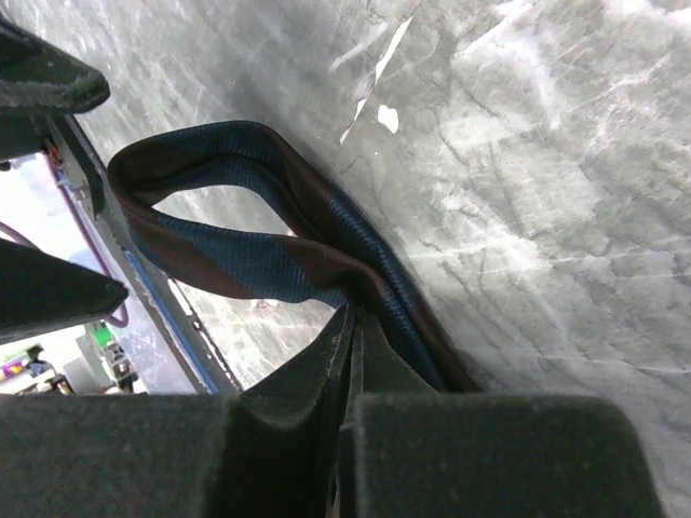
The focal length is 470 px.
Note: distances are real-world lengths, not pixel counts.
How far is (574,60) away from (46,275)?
159 millimetres

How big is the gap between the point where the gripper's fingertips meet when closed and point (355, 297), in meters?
0.013

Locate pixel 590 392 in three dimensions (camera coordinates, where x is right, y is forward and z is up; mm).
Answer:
(55, 101, -30)

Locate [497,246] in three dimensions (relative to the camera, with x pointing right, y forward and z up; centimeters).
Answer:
(3.4, 10.4, 0.3)

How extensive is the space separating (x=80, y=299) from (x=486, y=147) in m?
0.130

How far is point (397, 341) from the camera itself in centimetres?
13.5

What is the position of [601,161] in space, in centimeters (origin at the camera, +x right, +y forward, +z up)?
(4.5, 7.8, 1.7)

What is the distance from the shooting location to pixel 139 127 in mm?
259

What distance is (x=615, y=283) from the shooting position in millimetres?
86

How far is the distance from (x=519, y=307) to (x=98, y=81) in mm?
107

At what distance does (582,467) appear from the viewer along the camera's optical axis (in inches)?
1.15

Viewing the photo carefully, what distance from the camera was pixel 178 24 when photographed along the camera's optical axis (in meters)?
0.176

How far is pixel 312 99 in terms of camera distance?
0.133m

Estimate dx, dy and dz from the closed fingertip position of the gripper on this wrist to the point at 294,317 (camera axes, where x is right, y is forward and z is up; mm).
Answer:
(-26, 58, -8)

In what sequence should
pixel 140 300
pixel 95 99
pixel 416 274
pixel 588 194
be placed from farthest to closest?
1. pixel 140 300
2. pixel 416 274
3. pixel 95 99
4. pixel 588 194

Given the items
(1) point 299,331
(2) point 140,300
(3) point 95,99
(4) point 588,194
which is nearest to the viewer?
(4) point 588,194

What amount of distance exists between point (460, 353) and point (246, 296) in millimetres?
63

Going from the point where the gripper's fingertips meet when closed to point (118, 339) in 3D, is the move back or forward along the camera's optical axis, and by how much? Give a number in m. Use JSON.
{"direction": "forward", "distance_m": 0.620}

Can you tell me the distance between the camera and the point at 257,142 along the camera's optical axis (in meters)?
0.146

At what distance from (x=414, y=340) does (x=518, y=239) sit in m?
0.047

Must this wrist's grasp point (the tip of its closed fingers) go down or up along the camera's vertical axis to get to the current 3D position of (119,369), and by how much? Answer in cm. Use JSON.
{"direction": "down", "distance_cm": 16.8}

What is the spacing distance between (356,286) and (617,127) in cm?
8.0

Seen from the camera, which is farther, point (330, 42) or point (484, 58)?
point (330, 42)

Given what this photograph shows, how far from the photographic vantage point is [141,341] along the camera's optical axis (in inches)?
22.26

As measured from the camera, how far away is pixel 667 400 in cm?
8.7

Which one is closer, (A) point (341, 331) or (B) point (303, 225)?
(A) point (341, 331)

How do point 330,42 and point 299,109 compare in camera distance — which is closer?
point 330,42
